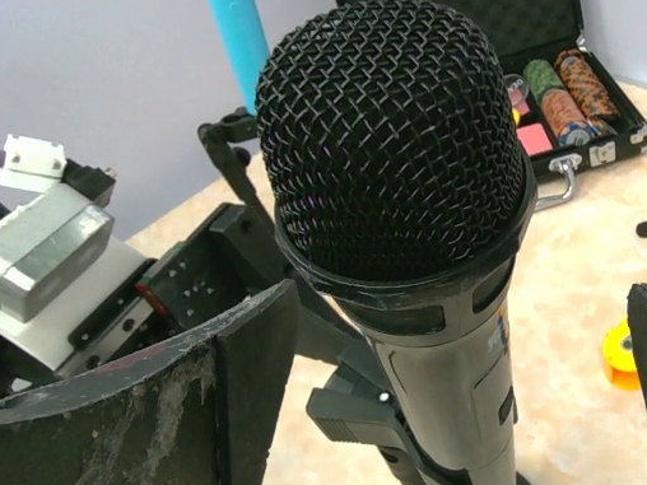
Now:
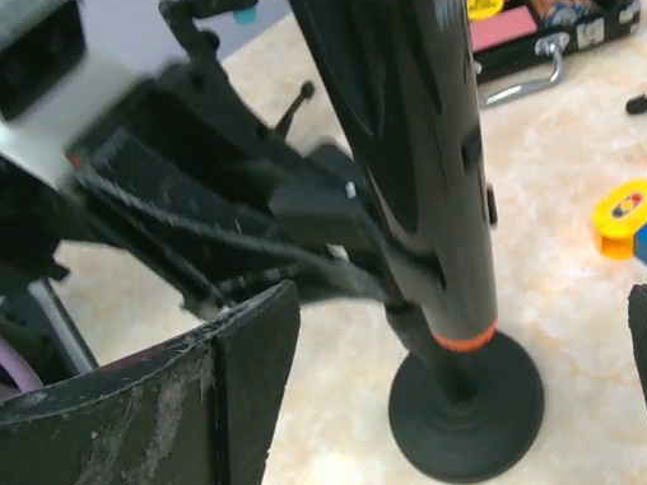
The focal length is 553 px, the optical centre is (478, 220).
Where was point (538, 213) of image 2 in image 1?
[549, 336]
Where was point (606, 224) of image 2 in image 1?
[616, 356]
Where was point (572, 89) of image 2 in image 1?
[584, 207]
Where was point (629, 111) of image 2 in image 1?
[640, 233]
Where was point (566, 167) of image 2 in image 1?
[577, 288]
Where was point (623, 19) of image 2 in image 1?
[634, 141]
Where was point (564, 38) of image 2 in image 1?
[577, 159]
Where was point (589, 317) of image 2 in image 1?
[598, 451]
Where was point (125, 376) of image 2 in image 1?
on the gripper
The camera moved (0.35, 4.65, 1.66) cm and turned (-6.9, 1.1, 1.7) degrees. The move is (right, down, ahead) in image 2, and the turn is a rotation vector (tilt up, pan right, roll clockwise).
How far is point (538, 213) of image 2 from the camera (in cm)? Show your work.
Match in image 1: (549, 336)
Lens distortion: small
Without the rotation = (549, 336) rotated by (6.9, -1.1, -1.7) degrees = (539, 266)
Shift in y = 266 - 213 = 53 px
Pixels from centre = 266 - 220 = 46 px
Depth = (focal length * move down - pixels from centre * move ahead) / shift = (553 * 4.65 - 46 * 1.66) / 53 = (2571.45 - 76.36) / 53 = 2495.09 / 53 = 47.1 cm
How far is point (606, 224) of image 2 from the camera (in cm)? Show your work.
Match in image 1: (616, 356)
Lens distortion: small
Without the rotation = (616, 356) rotated by (6.9, -1.1, -1.7) degrees = (605, 283)
Shift in y = 283 - 224 = 59 px
Pixels from centre = 283 - 220 = 63 px
Depth = (focal length * move down - pixels from centre * move ahead) / shift = (553 * 4.65 - 63 * 1.66) / 59 = (2571.45 - 104.58) / 59 = 2466.87 / 59 = 41.8 cm
